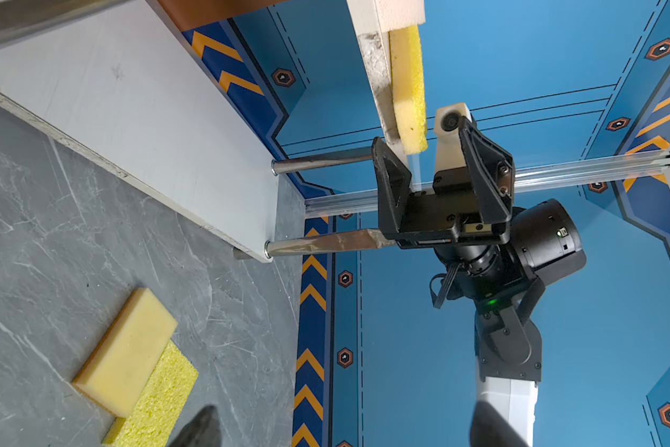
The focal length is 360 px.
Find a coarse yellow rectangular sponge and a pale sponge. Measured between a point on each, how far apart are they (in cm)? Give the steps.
Coarse yellow rectangular sponge: at (138, 435), depth ≈ 41.2 cm
Pale sponge: at (113, 375), depth ≈ 38.2 cm
Offset in the image plane ≈ 7.7 cm
Depth offset = 41.2 − 38.2 = 3.0 cm
Total distance = √(offset in the image plane² + depth offset²) = √(7.7² + 3.0²) = 8.3 cm
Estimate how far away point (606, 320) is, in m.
0.80
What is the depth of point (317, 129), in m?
0.83
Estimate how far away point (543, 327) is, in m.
0.83
